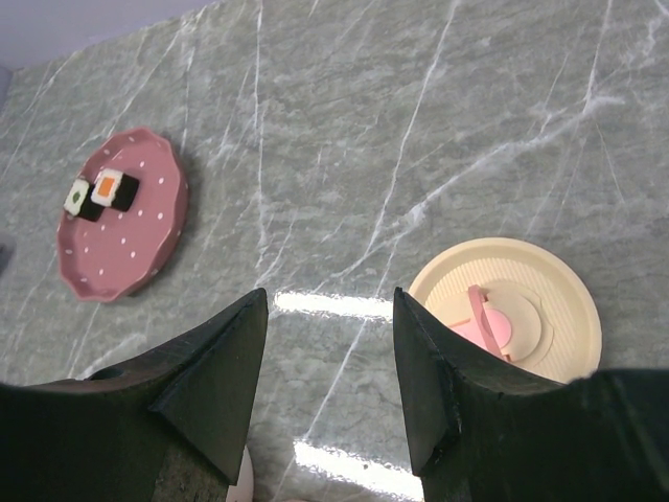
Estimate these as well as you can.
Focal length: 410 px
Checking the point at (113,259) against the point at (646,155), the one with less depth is the point at (646,155).
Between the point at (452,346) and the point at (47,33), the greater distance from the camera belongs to the point at (47,33).
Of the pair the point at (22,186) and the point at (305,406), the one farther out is the point at (22,186).
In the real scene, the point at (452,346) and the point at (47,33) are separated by seven hundred sixty-seven millimetres, point to point.
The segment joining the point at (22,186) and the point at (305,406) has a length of five hundred fifty-eight millimetres.
